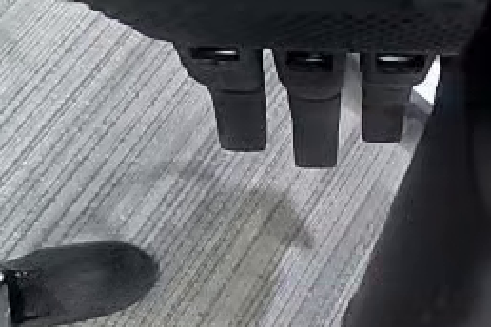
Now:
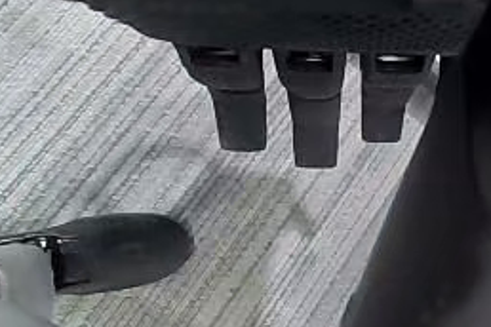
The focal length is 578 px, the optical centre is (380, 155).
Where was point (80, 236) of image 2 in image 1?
[39, 269]
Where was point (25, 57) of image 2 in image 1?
out of view
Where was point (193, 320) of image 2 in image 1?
out of view
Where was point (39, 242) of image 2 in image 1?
out of view
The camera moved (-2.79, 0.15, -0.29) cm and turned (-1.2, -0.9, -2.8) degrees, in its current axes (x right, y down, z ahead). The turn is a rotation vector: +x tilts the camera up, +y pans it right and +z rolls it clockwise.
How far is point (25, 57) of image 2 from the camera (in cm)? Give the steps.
In image 1: out of view, so can't triangulate
Estimated depth: about 56.4 cm
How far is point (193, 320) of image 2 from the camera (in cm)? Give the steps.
In image 1: out of view, so can't triangulate
Estimated depth: about 59.4 cm
